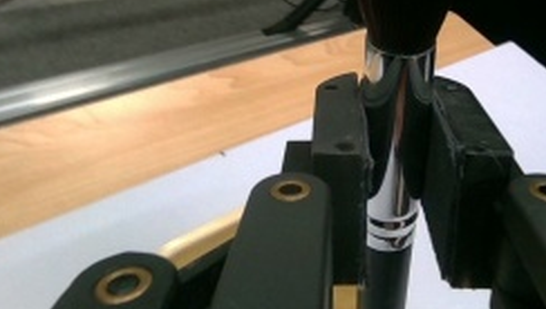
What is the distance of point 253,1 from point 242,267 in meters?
1.817

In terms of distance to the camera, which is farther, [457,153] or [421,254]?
[421,254]

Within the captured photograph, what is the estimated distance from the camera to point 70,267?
30.7 centimetres

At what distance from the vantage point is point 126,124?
40.3cm

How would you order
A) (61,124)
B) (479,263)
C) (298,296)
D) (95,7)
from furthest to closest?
(95,7) > (61,124) > (479,263) > (298,296)

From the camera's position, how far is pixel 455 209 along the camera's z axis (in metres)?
0.077

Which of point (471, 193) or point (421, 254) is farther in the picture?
point (421, 254)

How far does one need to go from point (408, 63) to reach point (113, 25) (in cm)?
160.6

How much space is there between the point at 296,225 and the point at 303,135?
0.333 m

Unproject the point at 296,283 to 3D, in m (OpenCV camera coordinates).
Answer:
(0.003, 0.015, 0.057)

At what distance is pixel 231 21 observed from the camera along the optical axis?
1.678 meters

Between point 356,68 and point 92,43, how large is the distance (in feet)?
3.888

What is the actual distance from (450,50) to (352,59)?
0.452 ft

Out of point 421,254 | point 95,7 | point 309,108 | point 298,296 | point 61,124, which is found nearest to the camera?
point 298,296

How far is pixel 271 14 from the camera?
1.750m

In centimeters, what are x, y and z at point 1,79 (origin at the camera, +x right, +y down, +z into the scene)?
(-69.6, -19.8, 134.7)

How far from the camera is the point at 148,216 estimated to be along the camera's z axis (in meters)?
0.334

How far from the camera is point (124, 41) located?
151.7 centimetres

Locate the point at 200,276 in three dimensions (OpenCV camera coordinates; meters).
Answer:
(-0.010, 0.017, 0.071)

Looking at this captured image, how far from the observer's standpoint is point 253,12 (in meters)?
1.735

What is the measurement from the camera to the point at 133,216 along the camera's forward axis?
33.2 centimetres

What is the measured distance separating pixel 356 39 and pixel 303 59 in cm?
7.9

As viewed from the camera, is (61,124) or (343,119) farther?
(61,124)
